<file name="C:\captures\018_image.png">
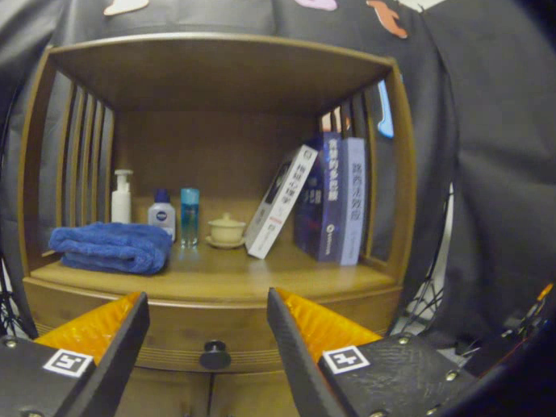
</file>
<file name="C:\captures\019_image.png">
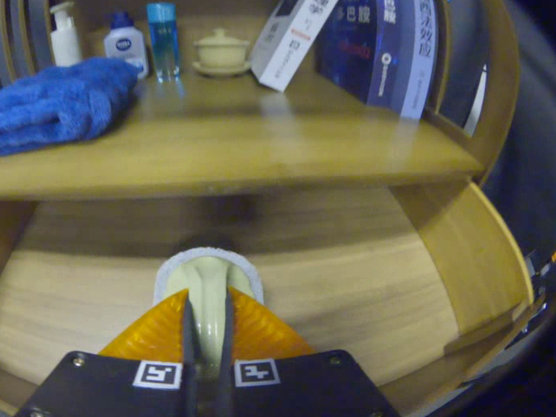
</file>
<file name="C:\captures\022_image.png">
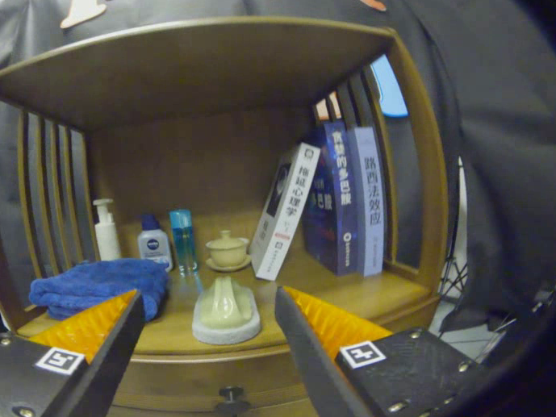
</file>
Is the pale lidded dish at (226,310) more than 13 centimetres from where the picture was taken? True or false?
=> True
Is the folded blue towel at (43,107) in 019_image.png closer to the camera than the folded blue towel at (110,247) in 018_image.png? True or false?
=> True
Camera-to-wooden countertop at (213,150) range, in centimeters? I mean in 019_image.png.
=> 17.1
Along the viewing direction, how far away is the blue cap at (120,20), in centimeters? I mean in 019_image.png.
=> 23.3
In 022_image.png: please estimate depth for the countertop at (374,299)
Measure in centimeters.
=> 31.4
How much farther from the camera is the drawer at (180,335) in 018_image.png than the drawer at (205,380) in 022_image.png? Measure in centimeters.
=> 6.6
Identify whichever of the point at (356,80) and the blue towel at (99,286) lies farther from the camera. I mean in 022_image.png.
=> point at (356,80)
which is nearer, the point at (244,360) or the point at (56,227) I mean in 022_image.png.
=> point at (244,360)
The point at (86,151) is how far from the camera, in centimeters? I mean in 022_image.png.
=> 46.2
